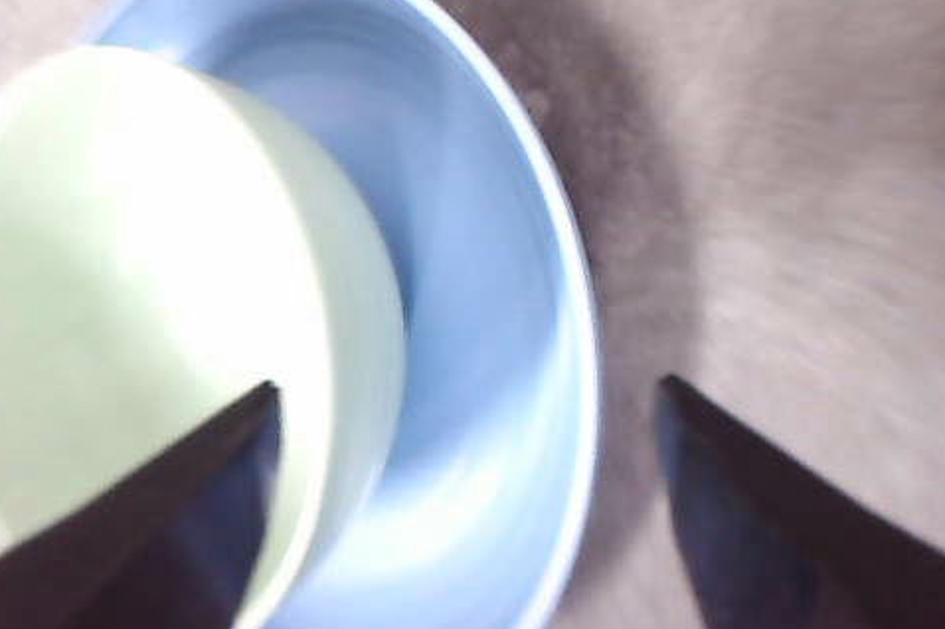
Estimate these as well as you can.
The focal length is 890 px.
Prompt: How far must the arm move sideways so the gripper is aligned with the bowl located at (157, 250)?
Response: 0.087 m left, more or less.

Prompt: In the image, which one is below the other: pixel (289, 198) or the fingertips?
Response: In the image, the fingertips are below pixel (289, 198).

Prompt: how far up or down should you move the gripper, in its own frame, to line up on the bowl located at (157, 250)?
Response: Move 0.034 m down.

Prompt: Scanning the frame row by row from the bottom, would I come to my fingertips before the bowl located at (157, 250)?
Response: Yes.

